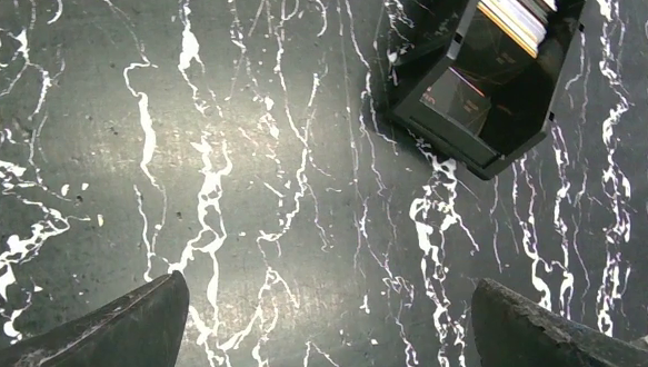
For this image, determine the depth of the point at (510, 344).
about 11.0 cm

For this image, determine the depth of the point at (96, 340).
about 9.1 cm

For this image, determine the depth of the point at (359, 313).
about 40.4 cm

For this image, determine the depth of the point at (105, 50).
about 32.7 cm

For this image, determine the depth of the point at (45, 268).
about 30.4 cm

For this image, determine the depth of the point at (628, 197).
about 57.5 cm

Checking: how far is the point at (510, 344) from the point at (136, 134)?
about 29.1 cm

